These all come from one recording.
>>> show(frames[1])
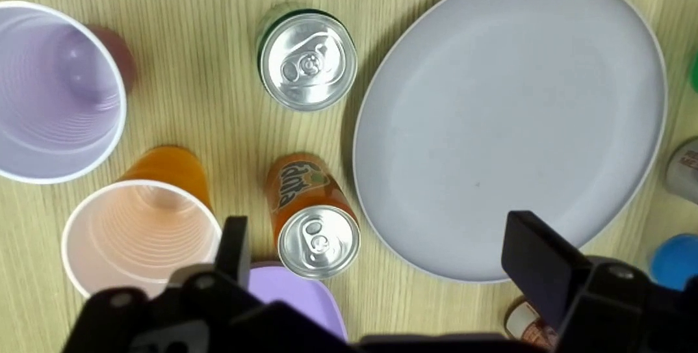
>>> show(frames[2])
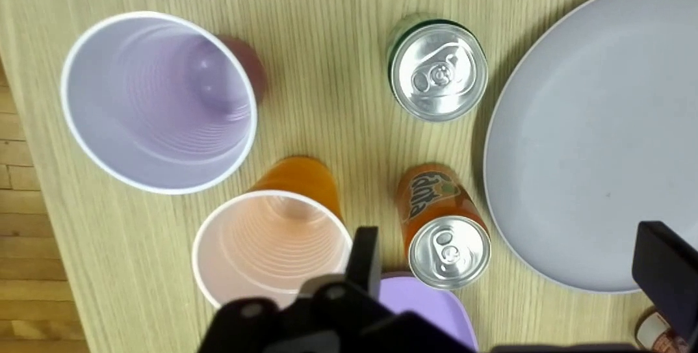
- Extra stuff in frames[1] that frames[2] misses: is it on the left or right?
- right
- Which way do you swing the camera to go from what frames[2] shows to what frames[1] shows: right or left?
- right
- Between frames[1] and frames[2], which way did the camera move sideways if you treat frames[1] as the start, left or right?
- left
